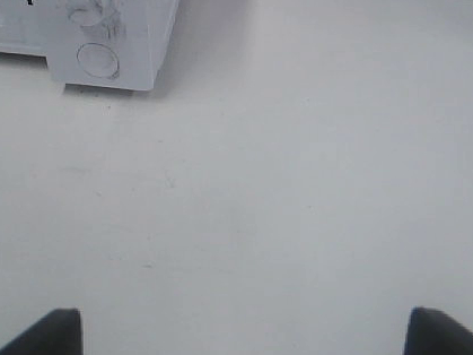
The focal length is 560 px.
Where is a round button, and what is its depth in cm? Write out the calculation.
Pixel: (96, 59)
Edge pixels: (78, 60), (117, 60)
Size in pixels = 117 - 78 = 39 px
Real size ≈ 3.5 cm
Distance = focal length * real size / size in pixels = 560 * 3.5 / 39 = 50.3 cm
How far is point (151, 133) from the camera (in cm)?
50.6
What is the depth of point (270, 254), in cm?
43.1
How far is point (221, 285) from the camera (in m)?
0.411
